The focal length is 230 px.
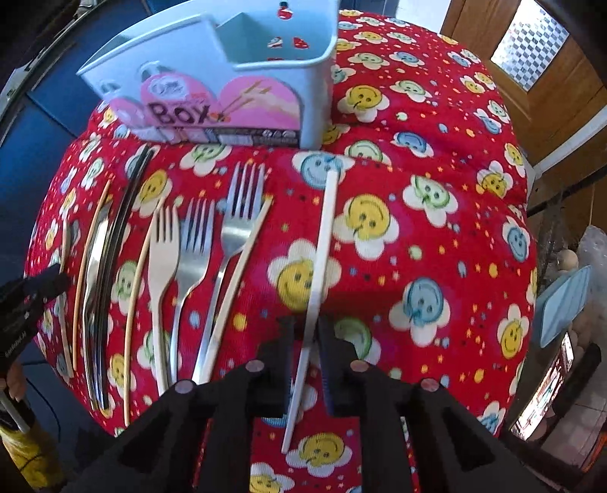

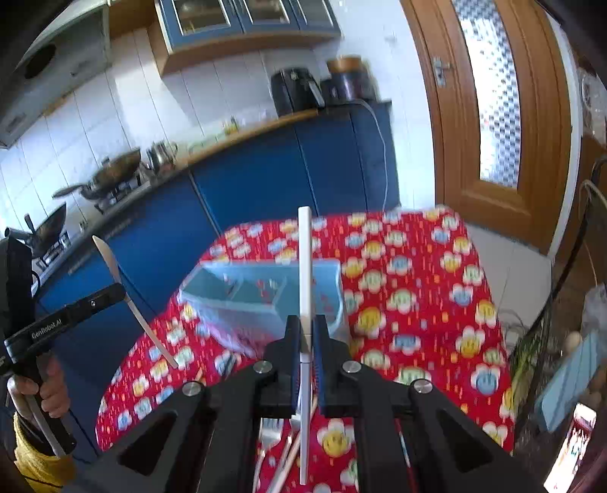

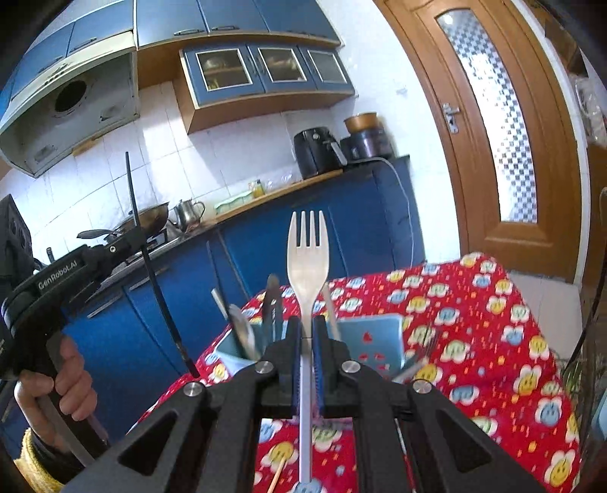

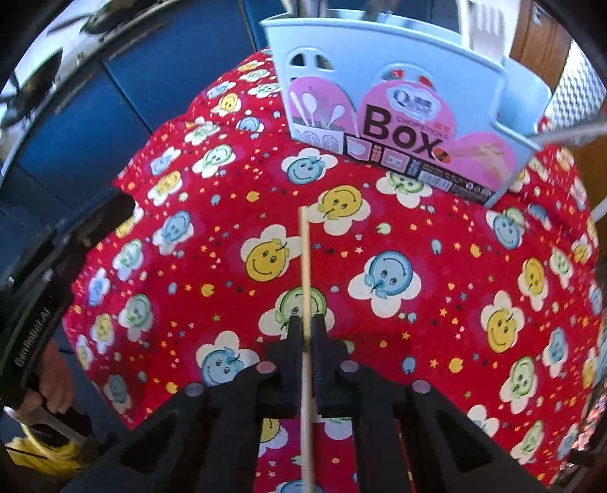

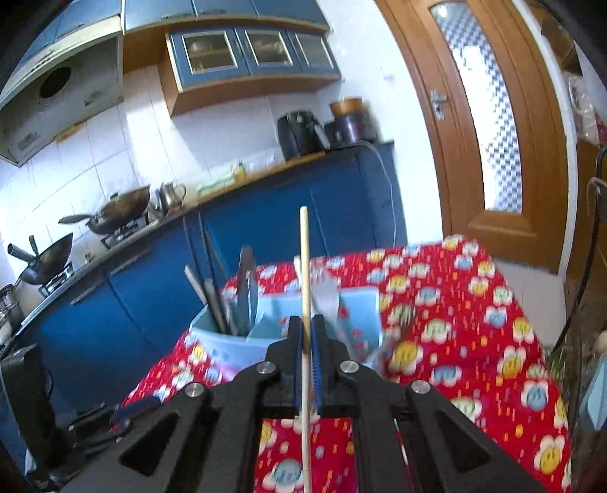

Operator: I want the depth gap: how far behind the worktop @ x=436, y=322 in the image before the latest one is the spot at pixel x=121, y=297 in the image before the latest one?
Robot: 3.7 centimetres
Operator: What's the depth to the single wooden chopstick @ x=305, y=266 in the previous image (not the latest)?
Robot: 13.2 centimetres
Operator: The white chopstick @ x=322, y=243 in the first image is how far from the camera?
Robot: 13.0 centimetres
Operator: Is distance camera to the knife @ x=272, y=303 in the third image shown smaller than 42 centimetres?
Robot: Yes
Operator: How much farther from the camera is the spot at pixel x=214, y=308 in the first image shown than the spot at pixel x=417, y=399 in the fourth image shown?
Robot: 6.9 centimetres
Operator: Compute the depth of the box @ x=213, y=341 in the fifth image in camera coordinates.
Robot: 20.8 centimetres
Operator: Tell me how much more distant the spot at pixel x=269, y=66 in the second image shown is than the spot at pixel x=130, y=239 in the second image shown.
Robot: 46.3 centimetres
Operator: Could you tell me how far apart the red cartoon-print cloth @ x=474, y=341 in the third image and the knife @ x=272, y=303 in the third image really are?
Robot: 25.3 centimetres
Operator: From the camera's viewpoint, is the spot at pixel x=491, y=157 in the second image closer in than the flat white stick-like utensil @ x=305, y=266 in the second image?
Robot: No
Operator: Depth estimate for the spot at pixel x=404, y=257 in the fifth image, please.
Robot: 41.7 centimetres
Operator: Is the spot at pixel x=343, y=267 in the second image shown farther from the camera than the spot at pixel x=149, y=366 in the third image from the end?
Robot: No
